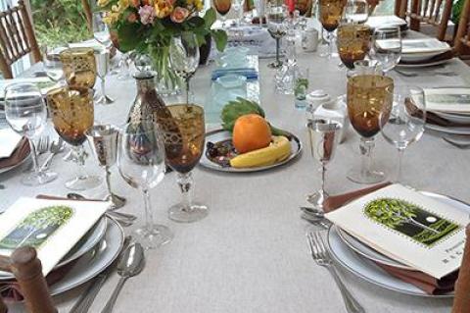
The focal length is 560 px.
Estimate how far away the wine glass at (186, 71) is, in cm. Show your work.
Endpoints: (184, 34), (184, 102)
Physical size ≈ 17.0 cm
Apparent size = 102 - 34 = 68 px
Depth = focal length × physical size / apparent size = 560 × 17.0 / 68 = 140.0 cm
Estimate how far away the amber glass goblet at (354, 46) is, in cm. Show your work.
Endpoints: (352, 23), (352, 69)
Physical size ≈ 12.6 cm
Apparent size = 69 - 23 = 46 px
Depth = focal length × physical size / apparent size = 560 × 12.6 / 46 = 153.4 cm
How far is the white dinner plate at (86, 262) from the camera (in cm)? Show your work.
Endpoints: (116, 222), (53, 296)
Physical size ≈ 13.9 cm
Apparent size = √((116 - 53)² + (296 - 222)²) = 97 px
Depth = focal length × physical size / apparent size = 560 × 13.9 / 97 = 80.2 cm
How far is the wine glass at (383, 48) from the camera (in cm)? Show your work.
Endpoints: (386, 25), (386, 72)
Physical size ≈ 12.7 cm
Apparent size = 72 - 25 = 47 px
Depth = focal length × physical size / apparent size = 560 × 12.7 / 47 = 151.3 cm
